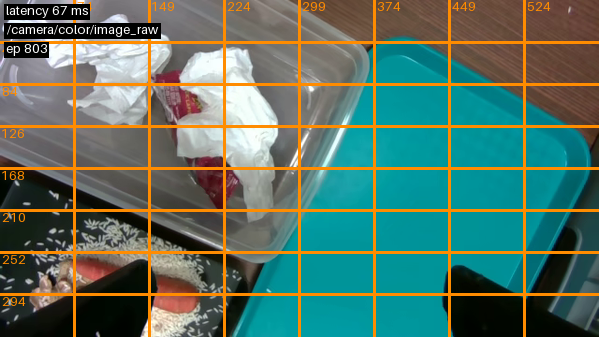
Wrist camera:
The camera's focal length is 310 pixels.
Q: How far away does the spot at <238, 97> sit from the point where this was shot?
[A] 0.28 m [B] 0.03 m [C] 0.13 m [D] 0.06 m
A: [A] 0.28 m
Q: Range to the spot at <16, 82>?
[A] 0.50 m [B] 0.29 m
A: [B] 0.29 m
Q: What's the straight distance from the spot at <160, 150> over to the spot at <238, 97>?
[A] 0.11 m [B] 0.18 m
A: [A] 0.11 m
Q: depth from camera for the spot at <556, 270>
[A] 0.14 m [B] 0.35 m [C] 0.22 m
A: [B] 0.35 m
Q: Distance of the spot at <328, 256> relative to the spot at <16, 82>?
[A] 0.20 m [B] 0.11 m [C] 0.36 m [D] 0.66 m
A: [C] 0.36 m
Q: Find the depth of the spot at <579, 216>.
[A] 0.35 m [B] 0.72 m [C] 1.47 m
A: [A] 0.35 m
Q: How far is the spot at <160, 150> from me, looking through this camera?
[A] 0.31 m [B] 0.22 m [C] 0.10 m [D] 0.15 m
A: [A] 0.31 m
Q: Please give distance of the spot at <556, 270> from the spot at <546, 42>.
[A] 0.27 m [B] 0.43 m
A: [A] 0.27 m
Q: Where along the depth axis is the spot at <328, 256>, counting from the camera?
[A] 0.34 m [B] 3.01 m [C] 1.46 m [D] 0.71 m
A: [A] 0.34 m
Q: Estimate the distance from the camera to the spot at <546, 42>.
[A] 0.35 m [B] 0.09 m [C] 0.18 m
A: [A] 0.35 m
